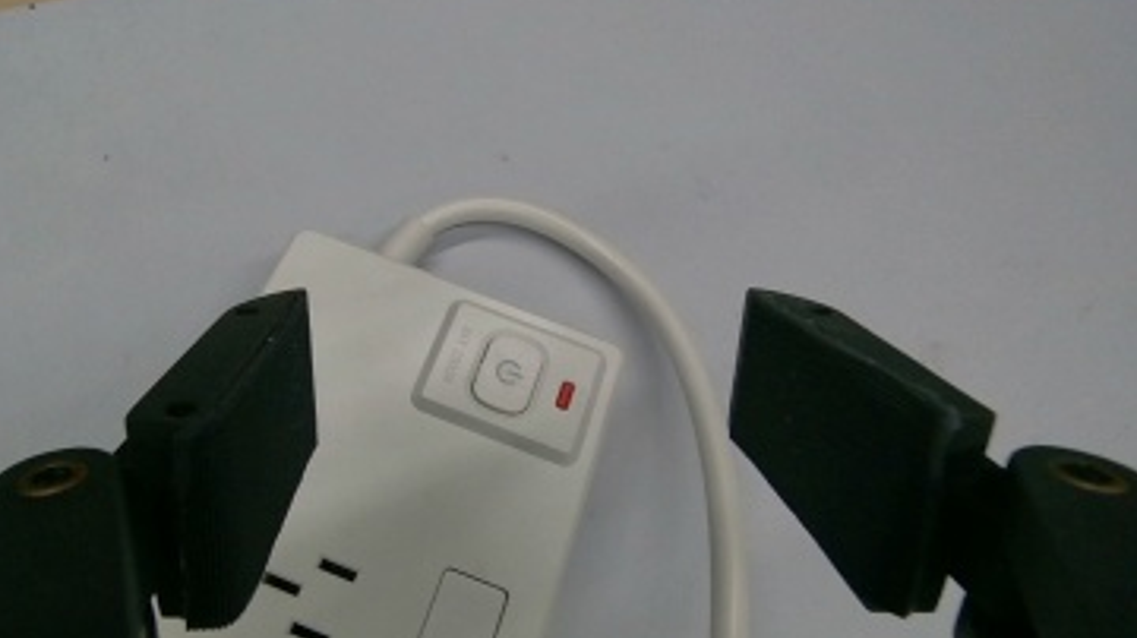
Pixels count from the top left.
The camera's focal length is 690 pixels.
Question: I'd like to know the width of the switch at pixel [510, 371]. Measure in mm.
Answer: 13mm

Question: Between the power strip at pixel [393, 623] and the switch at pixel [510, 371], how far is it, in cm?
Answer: 5.8cm

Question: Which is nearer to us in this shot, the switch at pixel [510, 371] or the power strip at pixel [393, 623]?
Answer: the power strip

